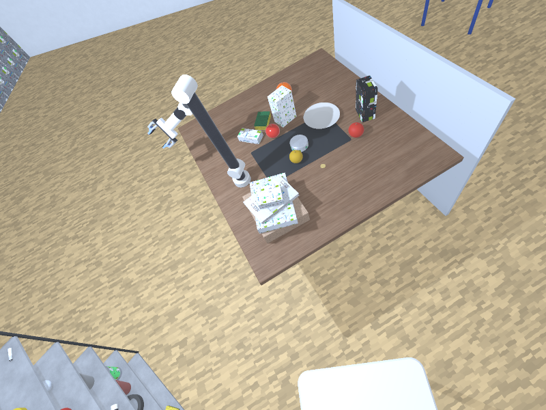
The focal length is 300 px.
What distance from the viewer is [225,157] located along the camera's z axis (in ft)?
4.036

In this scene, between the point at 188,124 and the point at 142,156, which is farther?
the point at 142,156

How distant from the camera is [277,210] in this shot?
45.44 inches

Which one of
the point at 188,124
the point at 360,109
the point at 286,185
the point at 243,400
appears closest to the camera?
the point at 286,185

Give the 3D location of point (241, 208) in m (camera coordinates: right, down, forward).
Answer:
(-0.137, 0.014, 1.332)

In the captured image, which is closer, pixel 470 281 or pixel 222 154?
pixel 222 154

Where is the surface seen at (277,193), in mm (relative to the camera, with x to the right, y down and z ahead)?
(17, -43, 1152)

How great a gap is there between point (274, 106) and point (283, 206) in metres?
0.539

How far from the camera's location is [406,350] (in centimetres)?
145.1

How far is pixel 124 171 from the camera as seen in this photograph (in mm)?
2514

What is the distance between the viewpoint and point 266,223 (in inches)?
45.43

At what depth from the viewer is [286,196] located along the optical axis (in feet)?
3.856

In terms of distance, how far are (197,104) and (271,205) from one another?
1.452 ft

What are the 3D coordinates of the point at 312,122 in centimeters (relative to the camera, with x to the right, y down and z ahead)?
(19.7, -40.6, 148.7)

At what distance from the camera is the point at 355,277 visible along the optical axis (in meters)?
1.672

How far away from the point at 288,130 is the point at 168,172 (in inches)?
50.14

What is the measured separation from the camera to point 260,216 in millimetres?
1156

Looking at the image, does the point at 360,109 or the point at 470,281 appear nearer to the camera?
the point at 360,109

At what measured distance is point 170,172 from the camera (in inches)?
94.01

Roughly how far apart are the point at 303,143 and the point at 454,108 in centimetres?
64.2

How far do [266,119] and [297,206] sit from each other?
0.567m

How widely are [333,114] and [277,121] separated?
278mm

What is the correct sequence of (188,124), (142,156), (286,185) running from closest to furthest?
(286,185) < (188,124) < (142,156)
